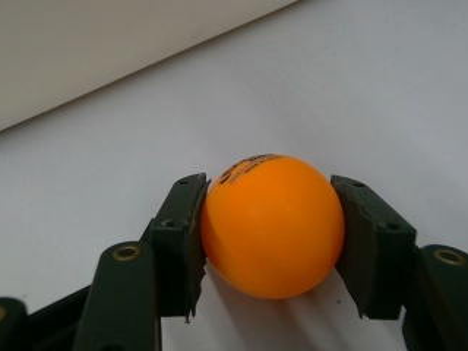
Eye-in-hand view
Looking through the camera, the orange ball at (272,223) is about 6.7 centimetres away.
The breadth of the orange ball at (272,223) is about 3.4 centimetres.
